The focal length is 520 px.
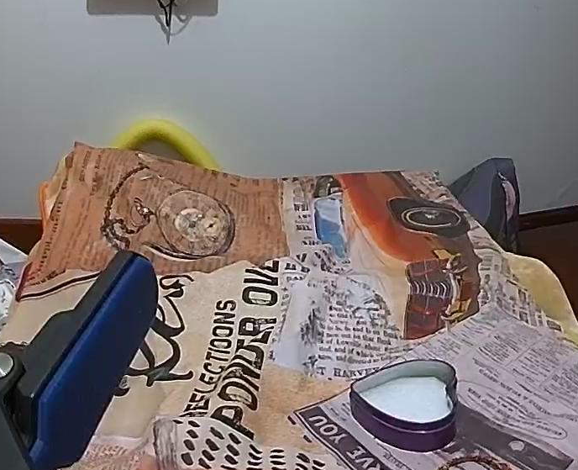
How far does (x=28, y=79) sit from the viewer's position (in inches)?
56.80

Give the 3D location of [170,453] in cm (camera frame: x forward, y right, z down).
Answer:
(36.5, -9.3, 17.0)

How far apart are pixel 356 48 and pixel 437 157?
0.512 meters

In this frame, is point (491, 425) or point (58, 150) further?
point (58, 150)

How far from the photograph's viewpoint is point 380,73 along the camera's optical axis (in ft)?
5.337

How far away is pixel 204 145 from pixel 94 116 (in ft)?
1.219

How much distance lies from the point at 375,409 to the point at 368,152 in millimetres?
1397

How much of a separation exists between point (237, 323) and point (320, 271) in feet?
0.452

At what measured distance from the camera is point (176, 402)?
1.446 ft

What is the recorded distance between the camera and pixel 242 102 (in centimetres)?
159.5

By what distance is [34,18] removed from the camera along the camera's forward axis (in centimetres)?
136.2

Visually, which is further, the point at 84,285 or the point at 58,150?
the point at 58,150

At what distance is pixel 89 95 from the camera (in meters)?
1.501

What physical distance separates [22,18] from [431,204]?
131.5cm

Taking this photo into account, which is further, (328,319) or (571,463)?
(328,319)

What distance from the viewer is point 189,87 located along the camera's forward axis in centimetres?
154.6

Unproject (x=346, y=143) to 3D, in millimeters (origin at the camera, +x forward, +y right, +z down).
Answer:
(1716, 193, -308)

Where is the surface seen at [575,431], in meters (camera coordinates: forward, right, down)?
(0.391, 0.242, 0.193)

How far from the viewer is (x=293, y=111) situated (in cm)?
163.5

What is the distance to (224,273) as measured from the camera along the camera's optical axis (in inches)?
24.83

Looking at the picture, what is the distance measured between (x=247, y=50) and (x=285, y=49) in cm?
12.0

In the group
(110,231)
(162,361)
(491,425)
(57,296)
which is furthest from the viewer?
(110,231)

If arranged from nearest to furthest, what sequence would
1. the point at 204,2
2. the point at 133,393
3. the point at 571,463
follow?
1. the point at 571,463
2. the point at 133,393
3. the point at 204,2
